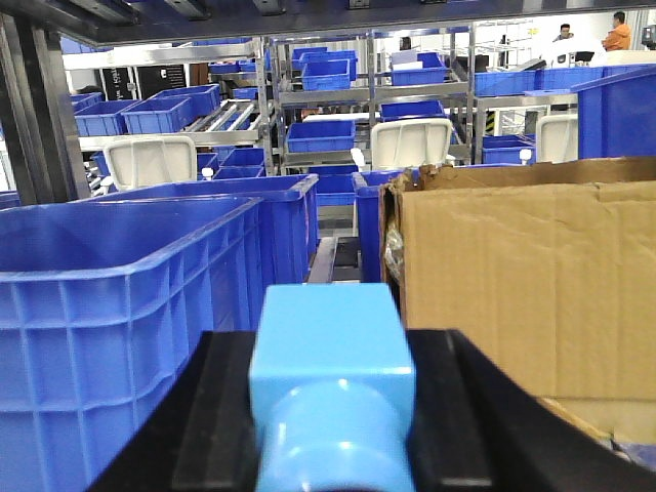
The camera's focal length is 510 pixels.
1. How far is the light blue block from me, looking through this camera? Tell me briefly.
I'd say 0.092 meters.
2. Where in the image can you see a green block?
This image doesn't seem to have a green block in it.
3. Find any bin. Give the pixel, then the depth in meters.
(122, 306), 0.288 meters
4. I want to know how far the point at (165, 250) is from the cardboard box near (533, 287). Tell me briefly.
It comes to 0.258 meters.
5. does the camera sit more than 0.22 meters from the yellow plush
No yellow plush in view, so I can't say.
6. Less than 0.1 meters from the camera: is that where the point at (152, 415) is?
yes
